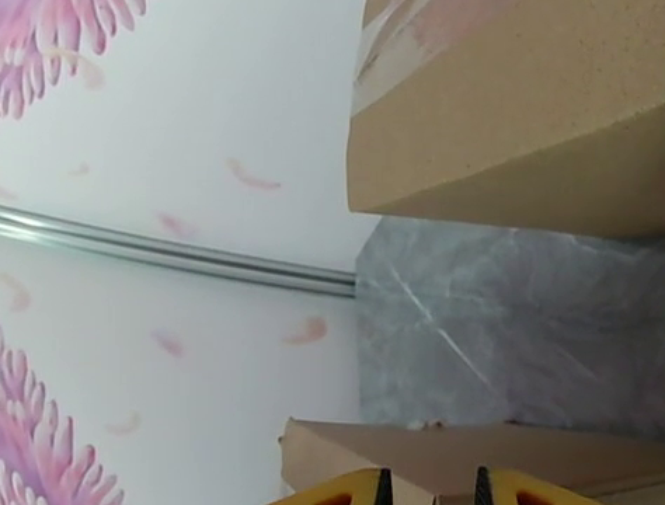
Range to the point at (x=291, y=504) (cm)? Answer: Roughly 7.9 centimeters.
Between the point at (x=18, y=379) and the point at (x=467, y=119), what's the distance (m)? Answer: The distance is about 0.756 meters.
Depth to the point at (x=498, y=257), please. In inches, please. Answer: It's about 18.5 inches away.
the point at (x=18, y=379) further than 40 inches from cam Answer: No.
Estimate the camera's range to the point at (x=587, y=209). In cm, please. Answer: It's roughly 22.0 centimeters from the lens.
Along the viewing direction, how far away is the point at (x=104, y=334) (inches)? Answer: Its depth is about 30.7 inches.
